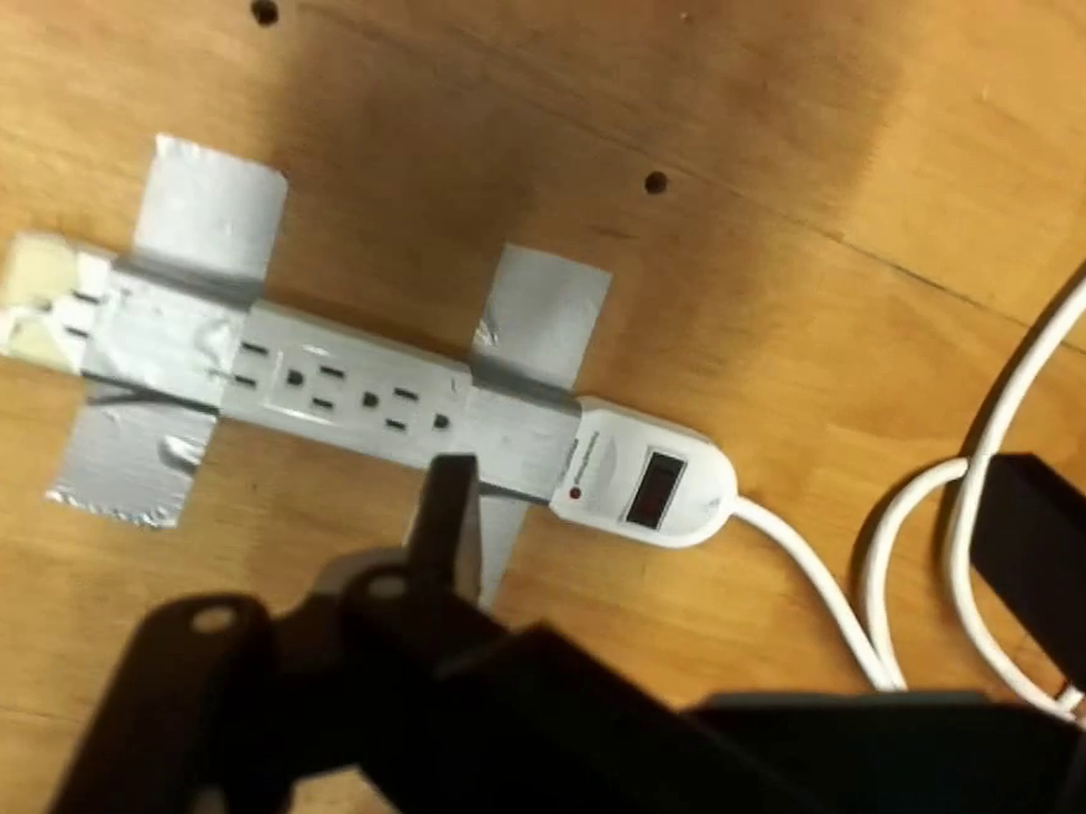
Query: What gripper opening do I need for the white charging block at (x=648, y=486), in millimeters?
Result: 53
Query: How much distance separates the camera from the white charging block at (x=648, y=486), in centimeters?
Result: 38.2
